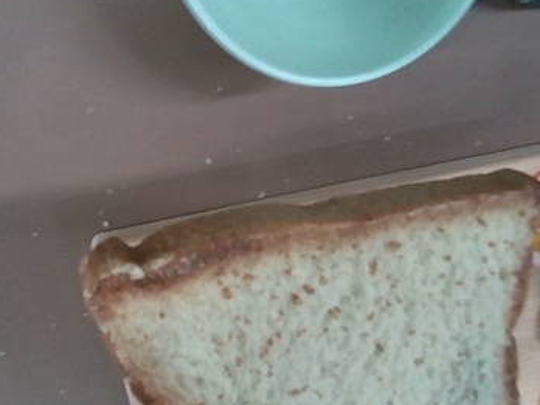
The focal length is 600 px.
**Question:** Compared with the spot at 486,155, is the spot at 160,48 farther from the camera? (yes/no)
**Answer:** No

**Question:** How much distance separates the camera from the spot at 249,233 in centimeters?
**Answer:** 15.0

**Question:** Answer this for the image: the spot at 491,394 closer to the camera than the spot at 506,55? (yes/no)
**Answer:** Yes

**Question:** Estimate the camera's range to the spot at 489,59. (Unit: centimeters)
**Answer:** 29.0

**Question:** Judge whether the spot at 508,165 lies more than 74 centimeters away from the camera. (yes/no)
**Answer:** No

